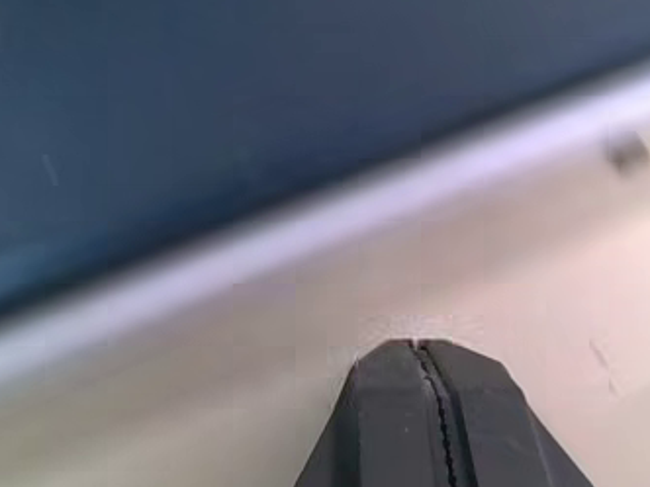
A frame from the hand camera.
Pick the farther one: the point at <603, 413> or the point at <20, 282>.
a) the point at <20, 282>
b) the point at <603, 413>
b) the point at <603, 413>
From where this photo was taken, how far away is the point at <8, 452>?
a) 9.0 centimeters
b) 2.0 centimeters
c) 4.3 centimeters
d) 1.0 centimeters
a) 9.0 centimeters
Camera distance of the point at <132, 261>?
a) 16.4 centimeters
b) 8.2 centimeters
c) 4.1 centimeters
b) 8.2 centimeters
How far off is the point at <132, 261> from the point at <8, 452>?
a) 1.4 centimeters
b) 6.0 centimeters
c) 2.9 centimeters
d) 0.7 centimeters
c) 2.9 centimeters
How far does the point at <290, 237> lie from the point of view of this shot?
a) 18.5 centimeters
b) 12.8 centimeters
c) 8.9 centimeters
c) 8.9 centimeters
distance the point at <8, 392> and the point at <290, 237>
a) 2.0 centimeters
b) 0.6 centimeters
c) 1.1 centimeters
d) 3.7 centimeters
d) 3.7 centimeters
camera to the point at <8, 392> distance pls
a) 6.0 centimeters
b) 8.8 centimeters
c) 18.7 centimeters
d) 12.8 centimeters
b) 8.8 centimeters
